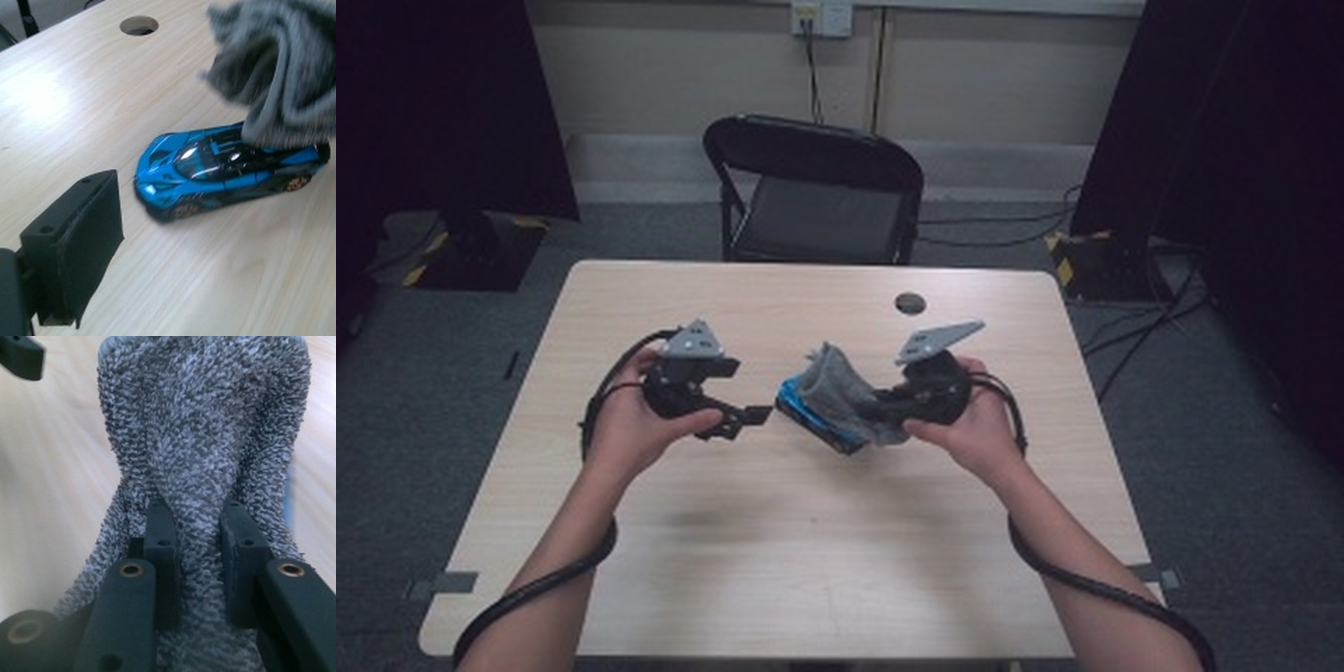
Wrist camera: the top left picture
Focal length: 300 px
### Camera-to-grey fuzzy cloth at (319, 69) range? Reply in plain English.
From the viewpoint of this photo, the grey fuzzy cloth at (319, 69) is 5.8 inches away.

### Camera-to-blue toy car at (226, 170) range? Reply in plain English.
From the viewpoint of this photo, the blue toy car at (226, 170) is 8.5 inches away.

### Camera-to-spot at pixel (90, 238) range? Reply in plain English.
From the viewpoint of this photo, the spot at pixel (90, 238) is 2.9 inches away.

### Camera-to-spot at pixel (16, 62) range? Reply in plain English.
From the viewpoint of this photo, the spot at pixel (16, 62) is 13.6 inches away.

### Camera-to-spot at pixel (184, 45) range? Reply in plain English.
From the viewpoint of this photo, the spot at pixel (184, 45) is 14.2 inches away.

